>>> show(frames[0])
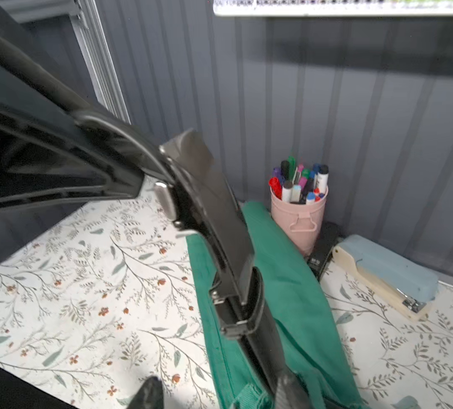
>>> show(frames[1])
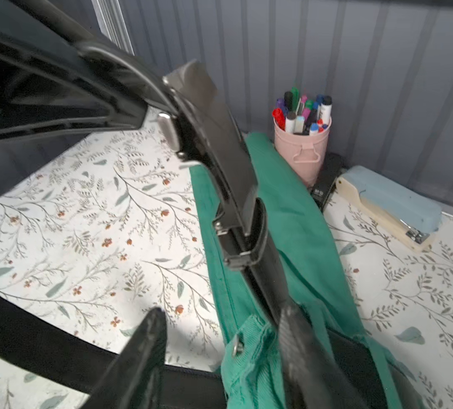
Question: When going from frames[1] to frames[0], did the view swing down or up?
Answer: up

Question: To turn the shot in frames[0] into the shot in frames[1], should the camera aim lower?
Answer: yes

